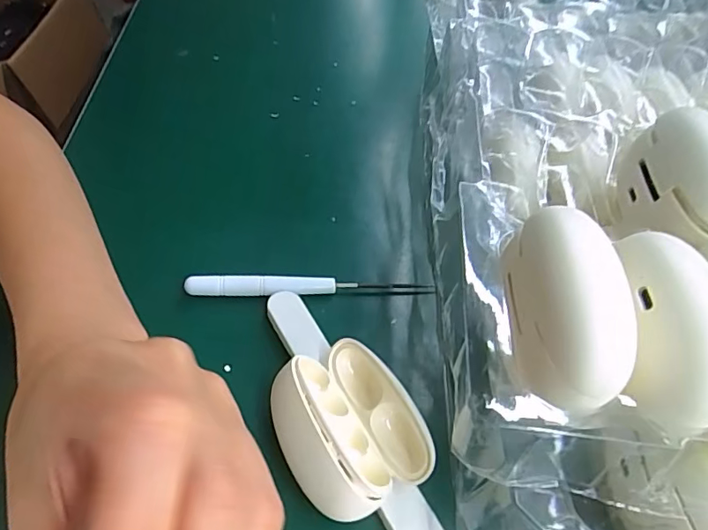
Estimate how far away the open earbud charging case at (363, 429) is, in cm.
21.6
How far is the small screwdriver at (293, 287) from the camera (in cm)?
28.2
